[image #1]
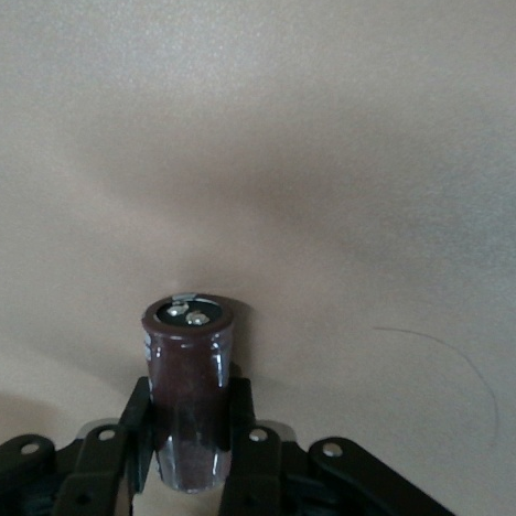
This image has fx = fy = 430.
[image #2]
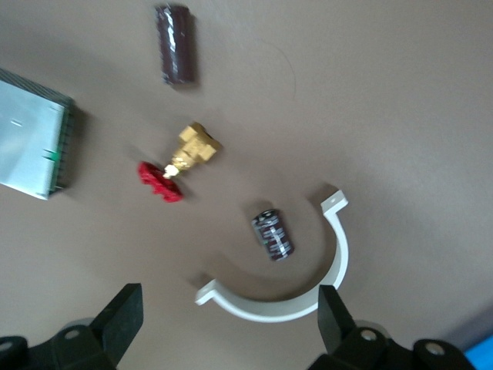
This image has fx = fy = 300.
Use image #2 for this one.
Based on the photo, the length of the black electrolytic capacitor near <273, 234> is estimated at 5.2 centimetres.
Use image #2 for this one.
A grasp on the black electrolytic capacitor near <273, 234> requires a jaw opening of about 2.9 centimetres.
